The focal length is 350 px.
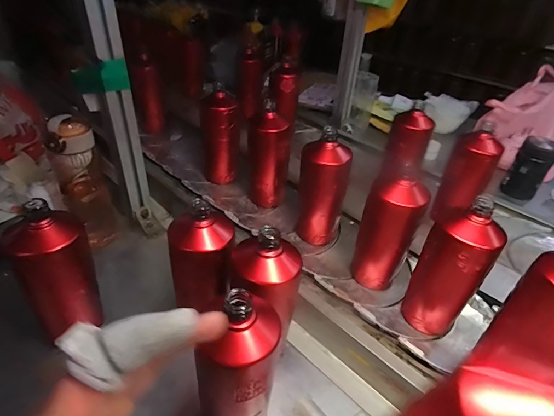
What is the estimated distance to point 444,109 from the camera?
3.529ft

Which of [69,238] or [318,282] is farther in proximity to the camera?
[318,282]

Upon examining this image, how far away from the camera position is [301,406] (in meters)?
0.422

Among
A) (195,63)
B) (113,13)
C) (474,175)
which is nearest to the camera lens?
(113,13)

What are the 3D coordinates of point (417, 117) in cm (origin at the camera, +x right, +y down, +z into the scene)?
(27.5, -17.7, 69.5)

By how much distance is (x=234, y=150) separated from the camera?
76.4cm

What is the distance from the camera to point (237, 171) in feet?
2.580

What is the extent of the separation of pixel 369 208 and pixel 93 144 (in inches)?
17.31

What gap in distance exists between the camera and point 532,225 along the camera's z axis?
71.9 cm

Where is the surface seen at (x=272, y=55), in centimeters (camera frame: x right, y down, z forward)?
(-2.0, -64.4, 149.2)

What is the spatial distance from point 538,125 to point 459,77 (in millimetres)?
1054

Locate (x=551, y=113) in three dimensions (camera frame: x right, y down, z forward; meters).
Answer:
(0.691, -0.239, 0.892)

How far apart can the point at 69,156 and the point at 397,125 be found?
23.21 inches

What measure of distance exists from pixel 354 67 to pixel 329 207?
0.576m

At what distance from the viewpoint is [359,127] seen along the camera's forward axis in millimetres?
1126

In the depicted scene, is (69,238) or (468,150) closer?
(69,238)

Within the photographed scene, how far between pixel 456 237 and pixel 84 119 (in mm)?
561

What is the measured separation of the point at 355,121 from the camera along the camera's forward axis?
3.629 feet

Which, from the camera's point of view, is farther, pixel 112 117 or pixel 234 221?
pixel 234 221

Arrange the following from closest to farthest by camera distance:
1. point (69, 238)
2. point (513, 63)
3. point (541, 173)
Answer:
point (69, 238) → point (541, 173) → point (513, 63)

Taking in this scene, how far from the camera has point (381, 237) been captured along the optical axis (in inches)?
21.07

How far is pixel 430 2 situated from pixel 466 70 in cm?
38.5

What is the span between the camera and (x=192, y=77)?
128.5 cm
